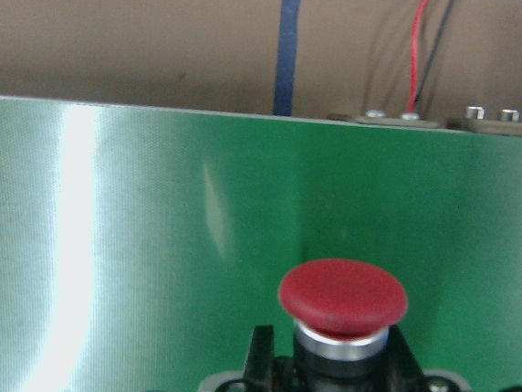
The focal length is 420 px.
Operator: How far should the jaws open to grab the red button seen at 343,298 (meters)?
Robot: 0.04
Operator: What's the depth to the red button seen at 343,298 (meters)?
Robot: 0.13
